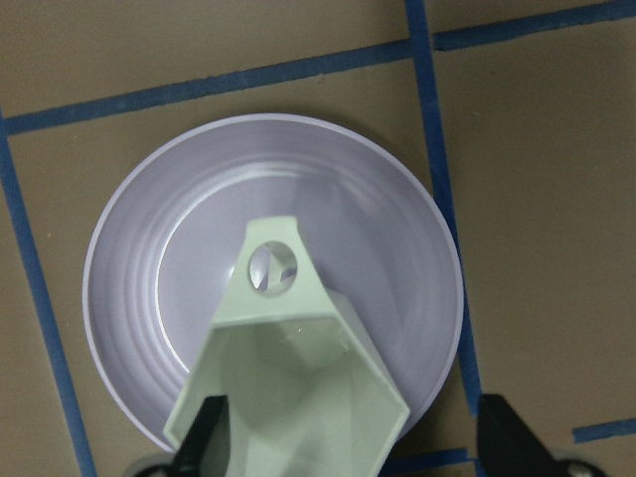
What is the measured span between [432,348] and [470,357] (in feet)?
0.107

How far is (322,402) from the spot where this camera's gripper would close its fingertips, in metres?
0.079

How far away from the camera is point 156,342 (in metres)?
0.260

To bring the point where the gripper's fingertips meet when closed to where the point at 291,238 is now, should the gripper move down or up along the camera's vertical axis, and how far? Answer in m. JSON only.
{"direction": "up", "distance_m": 0.058}

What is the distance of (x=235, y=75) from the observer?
248mm

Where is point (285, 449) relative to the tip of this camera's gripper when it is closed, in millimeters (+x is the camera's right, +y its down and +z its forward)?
(-29, 38, 49)

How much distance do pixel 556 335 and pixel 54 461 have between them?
1.022 feet

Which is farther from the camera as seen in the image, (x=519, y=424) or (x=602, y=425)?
(x=602, y=425)

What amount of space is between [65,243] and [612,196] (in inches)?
12.20

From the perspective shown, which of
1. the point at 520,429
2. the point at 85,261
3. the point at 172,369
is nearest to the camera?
the point at 520,429

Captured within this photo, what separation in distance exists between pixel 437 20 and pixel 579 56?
79 mm

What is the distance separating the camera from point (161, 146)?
10.02 inches

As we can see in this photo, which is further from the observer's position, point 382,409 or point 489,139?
point 489,139

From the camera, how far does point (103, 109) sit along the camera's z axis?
25.2 centimetres

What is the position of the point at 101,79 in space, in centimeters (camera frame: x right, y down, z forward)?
(-12.0, -8.6, 24.9)

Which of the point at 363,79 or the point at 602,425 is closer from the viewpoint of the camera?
the point at 363,79

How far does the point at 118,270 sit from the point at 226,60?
0.419ft

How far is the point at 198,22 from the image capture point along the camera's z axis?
0.804ft

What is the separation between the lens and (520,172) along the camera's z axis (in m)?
0.254

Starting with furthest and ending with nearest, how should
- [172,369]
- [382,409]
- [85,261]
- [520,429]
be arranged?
[172,369], [85,261], [382,409], [520,429]

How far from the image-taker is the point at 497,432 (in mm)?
131

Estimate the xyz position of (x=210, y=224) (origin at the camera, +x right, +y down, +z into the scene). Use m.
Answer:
(-0.062, -0.008, 0.254)

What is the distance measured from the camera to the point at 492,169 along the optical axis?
0.254 meters

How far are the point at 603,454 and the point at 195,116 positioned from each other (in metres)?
0.311

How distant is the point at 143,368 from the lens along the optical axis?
0.845 feet

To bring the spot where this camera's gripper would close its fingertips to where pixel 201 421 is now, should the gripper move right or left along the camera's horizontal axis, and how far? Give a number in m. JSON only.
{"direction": "left", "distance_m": 0.046}

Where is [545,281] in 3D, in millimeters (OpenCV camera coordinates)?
(127, 25, 262)
